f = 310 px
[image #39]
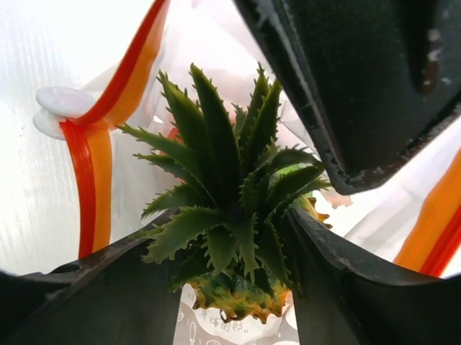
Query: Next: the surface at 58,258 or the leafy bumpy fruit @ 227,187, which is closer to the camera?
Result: The leafy bumpy fruit @ 227,187
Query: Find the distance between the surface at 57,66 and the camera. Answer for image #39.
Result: About 25.5 cm
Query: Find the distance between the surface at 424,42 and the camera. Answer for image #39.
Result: About 4.9 cm
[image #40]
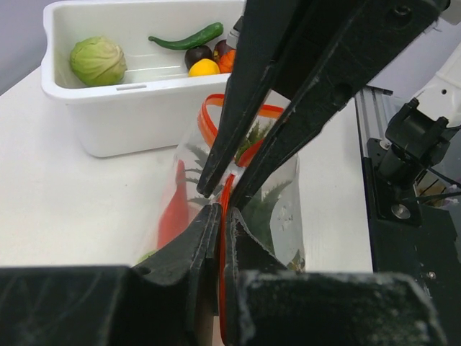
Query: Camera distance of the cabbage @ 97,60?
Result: About 57.4 cm
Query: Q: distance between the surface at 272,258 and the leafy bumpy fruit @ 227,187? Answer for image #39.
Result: About 3.3 cm
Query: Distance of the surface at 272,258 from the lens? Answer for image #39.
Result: About 12.3 cm
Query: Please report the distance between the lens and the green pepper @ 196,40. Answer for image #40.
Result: About 68.0 cm
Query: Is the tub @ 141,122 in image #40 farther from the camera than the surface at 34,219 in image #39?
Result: Yes
